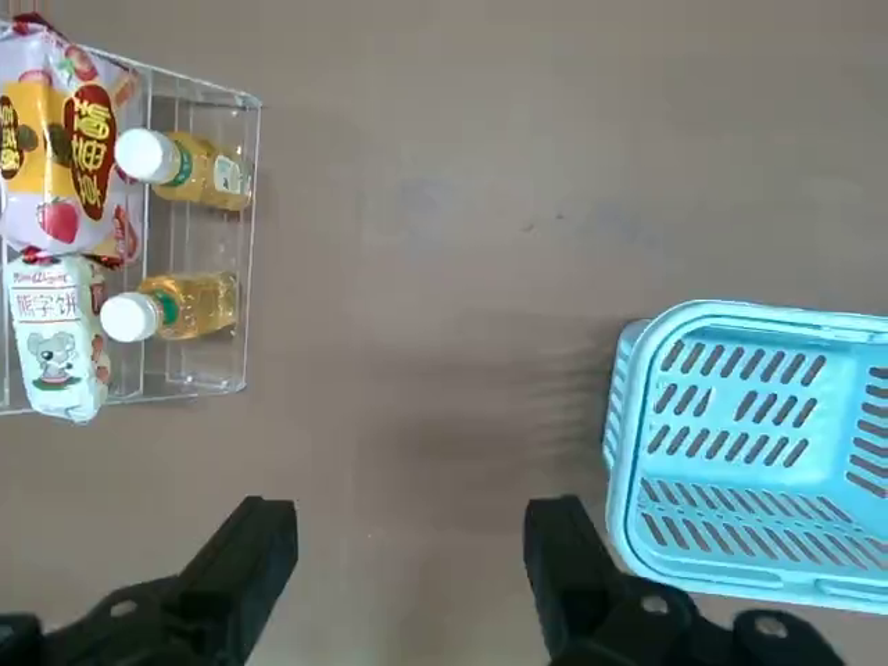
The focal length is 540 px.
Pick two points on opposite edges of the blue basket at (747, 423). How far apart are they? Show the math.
Real size ≈ 23.0 cm
Edges: (738, 596), (767, 307)
Size in the image = √((767 − 738)² + (596 − 307)²) = 290 px
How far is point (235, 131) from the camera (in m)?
0.566
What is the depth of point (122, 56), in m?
0.559
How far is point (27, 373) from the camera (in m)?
0.438
